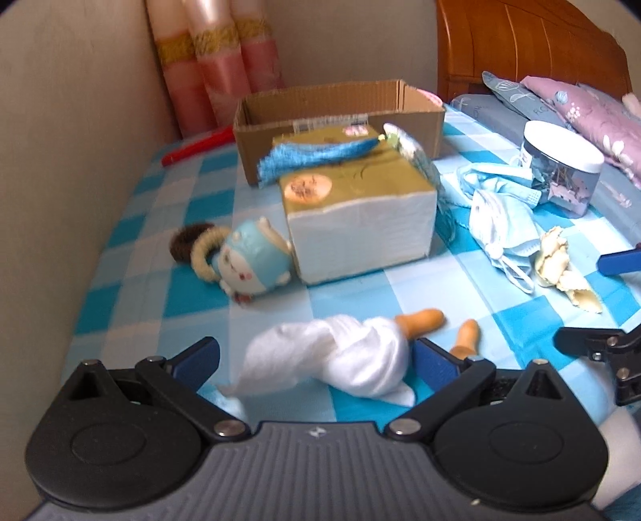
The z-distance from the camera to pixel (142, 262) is twenty-five centimetres.
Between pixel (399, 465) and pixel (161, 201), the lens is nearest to pixel (399, 465).
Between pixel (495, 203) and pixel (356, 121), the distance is fifteen centimetres.
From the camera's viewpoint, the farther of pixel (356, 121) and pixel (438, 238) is pixel (356, 121).
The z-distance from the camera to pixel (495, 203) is twenty centimetres.
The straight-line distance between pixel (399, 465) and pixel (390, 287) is fifteen centimetres.
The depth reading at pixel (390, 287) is twenty centimetres.
